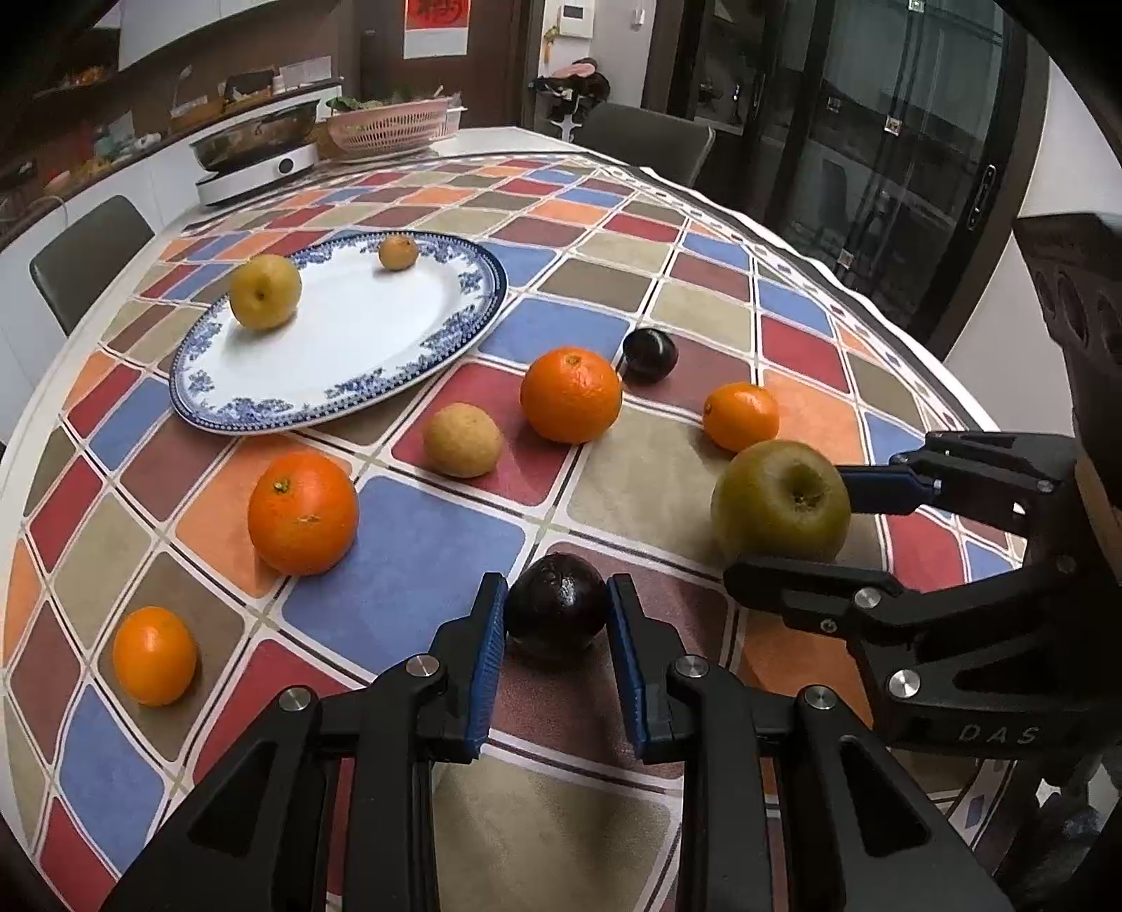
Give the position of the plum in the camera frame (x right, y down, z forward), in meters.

(0.000, 0.034, 0.105)

